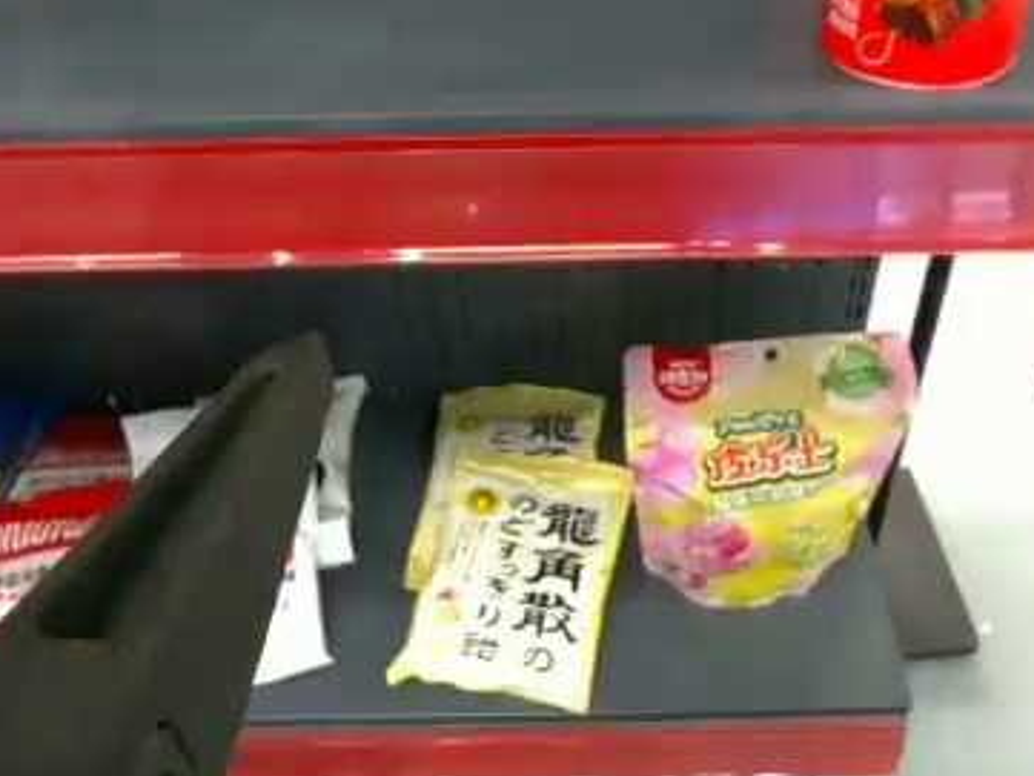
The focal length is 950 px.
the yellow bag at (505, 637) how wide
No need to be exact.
Around 12 centimeters, I'd say.
